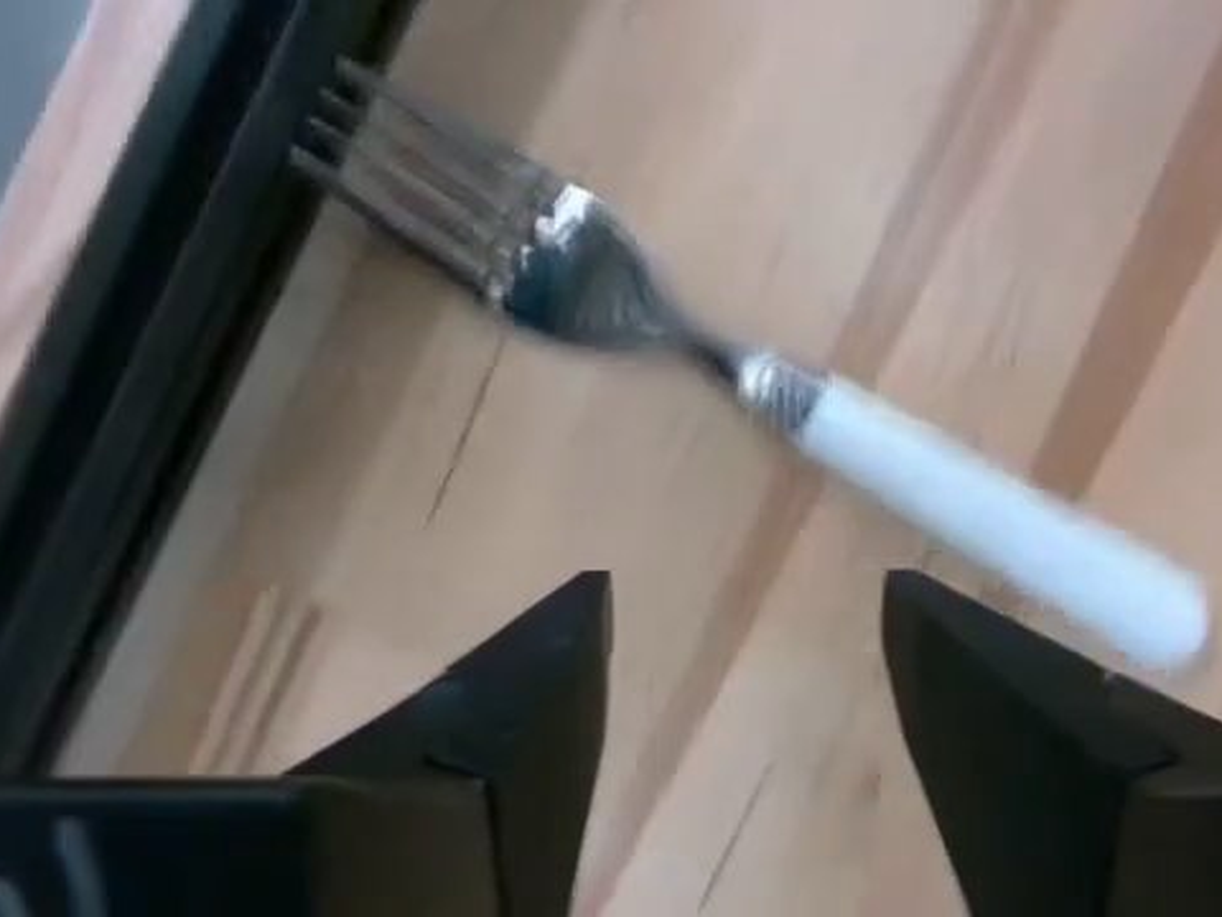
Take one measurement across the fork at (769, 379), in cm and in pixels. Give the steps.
True size ≈ 16.1 cm
Edges: (309, 120), (1207, 626)
Size in the image = sqrt((1207 - 309)^2 + (626 - 120)^2) = 1031 px
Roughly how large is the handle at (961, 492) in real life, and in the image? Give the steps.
True size ≈ 7.7 cm
Edges: (812, 402), (1204, 641)
Size in the image = sqrt((1204 - 812)^2 + (641 - 402)^2) = 459 px
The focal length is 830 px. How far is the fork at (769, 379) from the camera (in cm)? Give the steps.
Distance = focal length * true size / size in the image = 830 * 16.1 / 1031 = 13.0 cm
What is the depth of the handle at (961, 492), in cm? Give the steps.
Distance = focal length * true size / size in the image = 830 * 7.7 / 459 = 13.9 cm
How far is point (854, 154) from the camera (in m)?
0.129
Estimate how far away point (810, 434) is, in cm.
13.2
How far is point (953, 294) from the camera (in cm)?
13.2
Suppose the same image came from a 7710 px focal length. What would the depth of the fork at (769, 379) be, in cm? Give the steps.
Distance = focal length * true size / size in the image = 7710 * 16.1 / 1031 = 120.4 cm
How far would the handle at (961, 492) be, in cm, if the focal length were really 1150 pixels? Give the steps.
Distance = focal length * true size / size in the image = 1150 * 7.7 / 459 = 19.3 cm
